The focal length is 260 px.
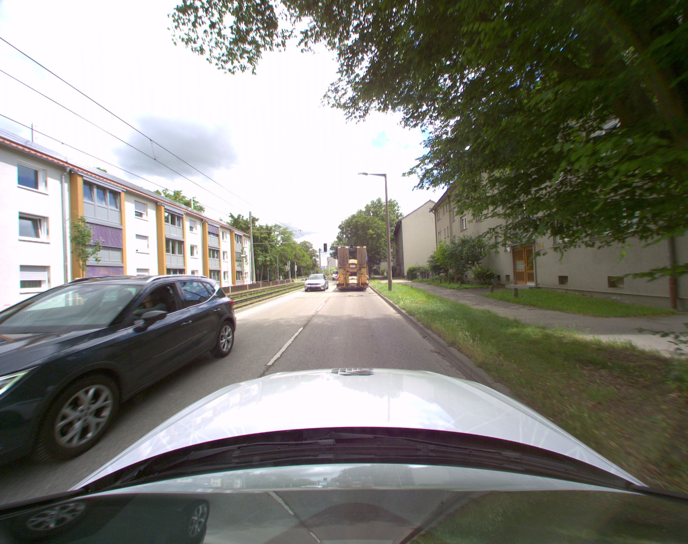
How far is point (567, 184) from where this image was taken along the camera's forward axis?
3.29m

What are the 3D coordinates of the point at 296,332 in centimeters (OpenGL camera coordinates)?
(-134, -157, -661)

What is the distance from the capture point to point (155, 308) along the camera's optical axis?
359cm

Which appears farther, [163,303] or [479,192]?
[479,192]

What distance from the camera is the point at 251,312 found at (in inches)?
400

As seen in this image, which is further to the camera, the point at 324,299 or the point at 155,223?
the point at 155,223

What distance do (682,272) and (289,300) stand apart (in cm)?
1432

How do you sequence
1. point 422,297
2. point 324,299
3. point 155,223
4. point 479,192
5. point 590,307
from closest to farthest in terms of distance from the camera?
point 479,192, point 590,307, point 422,297, point 324,299, point 155,223

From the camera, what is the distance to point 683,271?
2.23 m

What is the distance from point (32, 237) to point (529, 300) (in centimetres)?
2389

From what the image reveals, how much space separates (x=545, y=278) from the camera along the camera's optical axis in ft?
39.5

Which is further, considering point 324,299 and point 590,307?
point 324,299

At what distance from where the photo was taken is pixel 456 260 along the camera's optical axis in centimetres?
1810

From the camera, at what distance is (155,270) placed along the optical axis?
856 inches

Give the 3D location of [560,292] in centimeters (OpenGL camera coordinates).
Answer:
(858, -89, -1043)

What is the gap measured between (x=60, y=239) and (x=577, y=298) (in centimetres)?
2527

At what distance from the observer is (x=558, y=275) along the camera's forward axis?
11.2 meters

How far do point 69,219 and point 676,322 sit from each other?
2028 centimetres

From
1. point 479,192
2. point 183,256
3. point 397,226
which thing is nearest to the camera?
point 479,192

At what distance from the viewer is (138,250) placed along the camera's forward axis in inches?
802

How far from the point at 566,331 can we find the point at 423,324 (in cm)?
281

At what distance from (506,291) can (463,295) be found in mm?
1867

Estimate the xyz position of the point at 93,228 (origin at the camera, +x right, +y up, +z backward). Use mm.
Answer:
(-16166, 2608, -16293)
